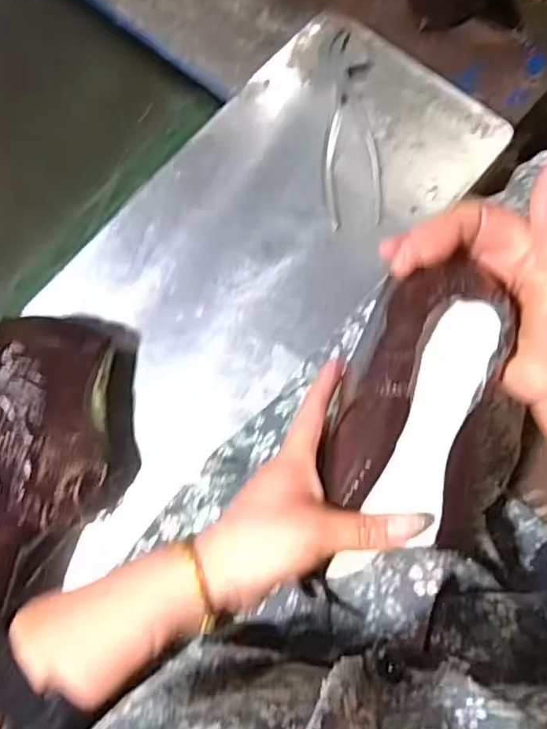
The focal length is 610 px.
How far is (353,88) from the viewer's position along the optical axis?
1.827ft

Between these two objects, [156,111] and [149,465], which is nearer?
[149,465]

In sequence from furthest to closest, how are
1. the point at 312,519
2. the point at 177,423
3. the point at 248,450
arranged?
the point at 177,423, the point at 248,450, the point at 312,519

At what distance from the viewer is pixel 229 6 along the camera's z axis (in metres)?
0.595

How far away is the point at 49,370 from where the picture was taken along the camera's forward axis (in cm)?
46.8

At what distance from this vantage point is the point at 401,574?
349 millimetres

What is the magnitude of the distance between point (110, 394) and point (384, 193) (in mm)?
286

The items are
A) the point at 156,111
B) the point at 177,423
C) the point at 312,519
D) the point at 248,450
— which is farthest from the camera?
the point at 156,111

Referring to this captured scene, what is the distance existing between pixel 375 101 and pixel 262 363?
0.867 feet

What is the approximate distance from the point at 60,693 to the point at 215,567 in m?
0.092

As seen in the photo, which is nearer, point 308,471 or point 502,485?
point 308,471

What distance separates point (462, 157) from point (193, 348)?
29.1 centimetres

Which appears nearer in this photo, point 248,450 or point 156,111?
point 248,450

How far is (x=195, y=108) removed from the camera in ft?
1.939

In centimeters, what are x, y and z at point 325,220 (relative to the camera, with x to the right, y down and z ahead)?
(4.6, -12.6, 53.1)

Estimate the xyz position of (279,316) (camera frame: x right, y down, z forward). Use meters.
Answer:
(0.005, -0.042, 0.524)

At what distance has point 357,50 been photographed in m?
0.554

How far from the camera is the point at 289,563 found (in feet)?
1.100

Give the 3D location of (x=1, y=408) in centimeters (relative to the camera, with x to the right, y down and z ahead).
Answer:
(-19.1, 3.0, 45.0)

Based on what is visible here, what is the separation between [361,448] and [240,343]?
0.648ft

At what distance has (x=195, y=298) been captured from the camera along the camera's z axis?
0.539m

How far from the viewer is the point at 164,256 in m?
0.546

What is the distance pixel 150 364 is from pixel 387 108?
312mm
